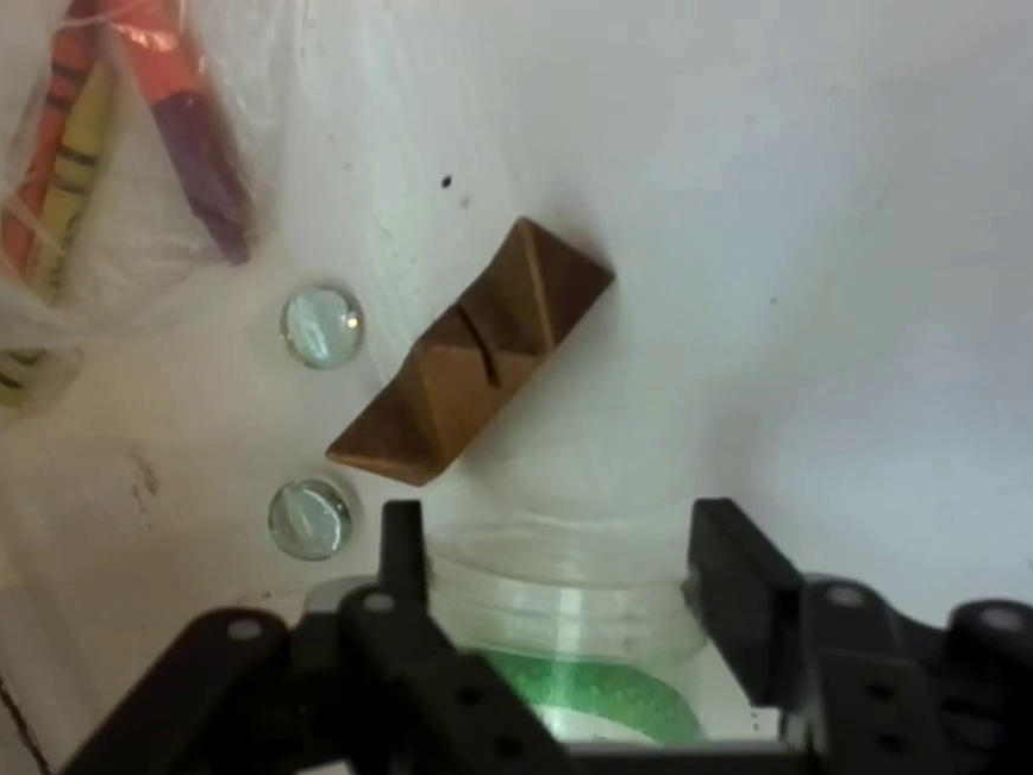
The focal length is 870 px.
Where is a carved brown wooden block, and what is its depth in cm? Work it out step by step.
Pixel: (476, 358)
Edges: (377, 474), (571, 245)
Size in pixels = √((571 - 377)² + (474 - 245)²) = 300 px
Physical size ≈ 5.9 cm
Depth = focal length × physical size / size in pixels = 870 × 5.9 / 300 = 17.1 cm
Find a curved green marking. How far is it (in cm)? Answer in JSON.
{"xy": [588, 683], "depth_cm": 19.2}
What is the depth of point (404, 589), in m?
0.129
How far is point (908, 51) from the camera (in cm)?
14.8
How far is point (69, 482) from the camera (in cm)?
22.4
